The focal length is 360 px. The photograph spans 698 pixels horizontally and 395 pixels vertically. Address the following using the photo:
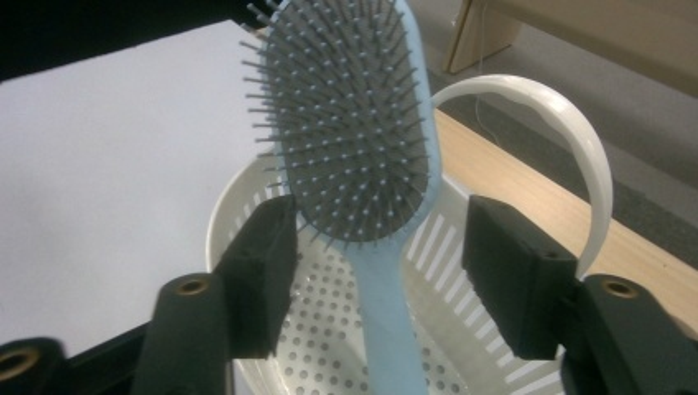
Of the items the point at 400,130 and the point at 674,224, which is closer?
the point at 400,130

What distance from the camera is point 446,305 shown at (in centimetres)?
20.7

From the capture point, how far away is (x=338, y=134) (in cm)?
11.4

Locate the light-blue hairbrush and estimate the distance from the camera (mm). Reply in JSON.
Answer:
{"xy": [362, 140], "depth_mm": 112}

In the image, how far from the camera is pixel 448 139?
0.380 meters

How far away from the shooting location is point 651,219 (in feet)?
4.155

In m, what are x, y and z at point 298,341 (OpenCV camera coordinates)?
(-0.029, 0.085, 0.210)

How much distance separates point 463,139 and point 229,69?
10.58 inches

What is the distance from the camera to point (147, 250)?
0.246m

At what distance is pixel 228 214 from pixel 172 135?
0.665ft

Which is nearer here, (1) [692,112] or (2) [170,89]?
(2) [170,89]

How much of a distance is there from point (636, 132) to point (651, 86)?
0.512 metres

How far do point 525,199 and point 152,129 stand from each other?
35.3 centimetres

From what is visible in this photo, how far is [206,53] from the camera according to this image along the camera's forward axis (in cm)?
41.5

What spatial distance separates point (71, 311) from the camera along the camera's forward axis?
0.706 ft

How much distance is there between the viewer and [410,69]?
10.3 centimetres

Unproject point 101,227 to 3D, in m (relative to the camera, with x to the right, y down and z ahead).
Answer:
(-0.177, 0.022, 0.254)

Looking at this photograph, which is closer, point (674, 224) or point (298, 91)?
point (298, 91)
